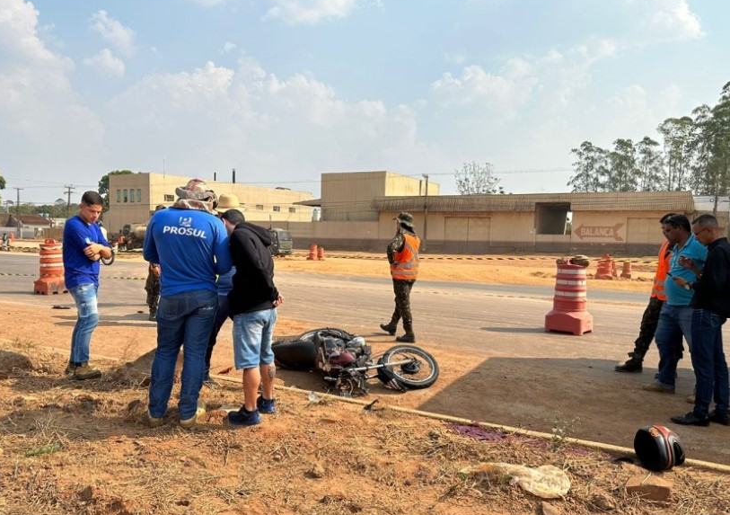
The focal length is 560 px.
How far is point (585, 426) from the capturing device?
495cm

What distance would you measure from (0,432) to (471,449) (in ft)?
11.6

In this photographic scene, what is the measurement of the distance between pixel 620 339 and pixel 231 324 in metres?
6.63

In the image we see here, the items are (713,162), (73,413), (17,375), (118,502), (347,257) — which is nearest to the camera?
(118,502)

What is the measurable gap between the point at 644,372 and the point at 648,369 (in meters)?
0.23

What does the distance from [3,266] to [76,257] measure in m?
21.3

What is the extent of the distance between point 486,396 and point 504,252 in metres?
44.8

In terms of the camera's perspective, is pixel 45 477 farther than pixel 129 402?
No

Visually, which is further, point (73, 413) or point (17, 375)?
point (17, 375)

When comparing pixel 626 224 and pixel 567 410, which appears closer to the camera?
pixel 567 410

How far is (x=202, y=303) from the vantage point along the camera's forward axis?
434cm

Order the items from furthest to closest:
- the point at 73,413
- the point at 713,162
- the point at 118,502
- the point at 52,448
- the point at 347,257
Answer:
1. the point at 713,162
2. the point at 347,257
3. the point at 73,413
4. the point at 52,448
5. the point at 118,502

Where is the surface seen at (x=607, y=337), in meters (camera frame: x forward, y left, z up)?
(9.60, -4.17, -1.38)

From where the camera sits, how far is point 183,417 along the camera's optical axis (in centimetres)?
441

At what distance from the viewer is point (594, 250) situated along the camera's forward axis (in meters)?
45.7

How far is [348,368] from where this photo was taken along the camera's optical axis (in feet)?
18.5

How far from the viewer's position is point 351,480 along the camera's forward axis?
143 inches

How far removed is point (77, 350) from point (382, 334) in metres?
4.70

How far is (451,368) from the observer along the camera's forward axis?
6.93 meters

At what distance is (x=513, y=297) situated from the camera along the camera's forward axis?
54.7ft

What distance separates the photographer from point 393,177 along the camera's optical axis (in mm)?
60146

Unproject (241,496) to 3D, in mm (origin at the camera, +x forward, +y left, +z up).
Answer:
(3365, 751, -1449)

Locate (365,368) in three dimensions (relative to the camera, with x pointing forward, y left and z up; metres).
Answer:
(5.64, 0.00, -1.13)
